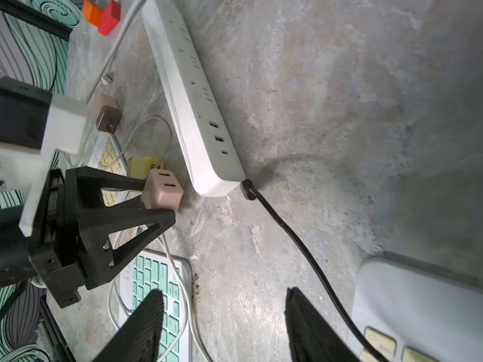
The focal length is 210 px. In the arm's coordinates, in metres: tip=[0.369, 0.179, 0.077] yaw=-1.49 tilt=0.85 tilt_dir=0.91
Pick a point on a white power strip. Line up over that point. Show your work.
White power strip: pixel (193, 105)
Where the gripper would land: (291, 260)
Offset right in the image ~ -0.066 m
Offset up in the image ~ 0.113 m
Image right, in the arm's axes = (cos(yaw), sin(yaw)) = (cos(-1.49), sin(-1.49)) = (0.081, -0.997)
Image up, in the arm's axes = (-sin(yaw), cos(yaw)) = (0.997, 0.081)
Move = offset right * image right + offset up * image up = -0.066 * (0.081, -0.997) + 0.113 * (0.997, 0.081) = (0.107, 0.075) m
Goal = tip + move = (0.369, 0.179) + (0.107, 0.075) = (0.476, 0.254) m
Distance to move = sqrt(0.107**2 + 0.075**2) = 0.131 m
Lined up before the move (within 0.02 m)? 0.131 >= 0.02, so no
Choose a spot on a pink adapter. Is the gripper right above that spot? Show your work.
Pink adapter: pixel (163, 191)
Where the gripper would land: (291, 260)
Offset right in the image ~ -0.117 m
Offset up in the image ~ 0.047 m
Image right, in the arm's axes = (cos(yaw), sin(yaw)) = (cos(-1.49), sin(-1.49)) = (0.081, -0.997)
Image up, in the arm's axes = (-sin(yaw), cos(yaw)) = (0.997, 0.081)
Move = offset right * image right + offset up * image up = -0.117 * (0.081, -0.997) + 0.047 * (0.997, 0.081) = (0.037, 0.120) m
Goal = tip + move = (0.369, 0.179) + (0.037, 0.120) = (0.406, 0.299) m
Distance to move = sqrt(0.037**2 + 0.120**2) = 0.126 m
Lined up (within 0.02 m)? 0.126 >= 0.02, so no
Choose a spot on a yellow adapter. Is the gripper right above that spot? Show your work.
Yellow adapter: pixel (141, 167)
Where the gripper would land: (291, 260)
Offset right in the image ~ -0.172 m
Offset up in the image ~ 0.073 m
Image right, in the arm's axes = (cos(yaw), sin(yaw)) = (cos(-1.49), sin(-1.49)) = (0.081, -0.997)
Image up, in the arm's axes = (-sin(yaw), cos(yaw)) = (0.997, 0.081)
Move = offset right * image right + offset up * image up = -0.172 * (0.081, -0.997) + 0.073 * (0.997, 0.081) = (0.059, 0.177) m
Goal = tip + move = (0.369, 0.179) + (0.059, 0.177) = (0.428, 0.356) m
Distance to move = sqrt(0.059**2 + 0.177**2) = 0.187 m
Lined up (within 0.02 m)? 0.187 >= 0.02, so no
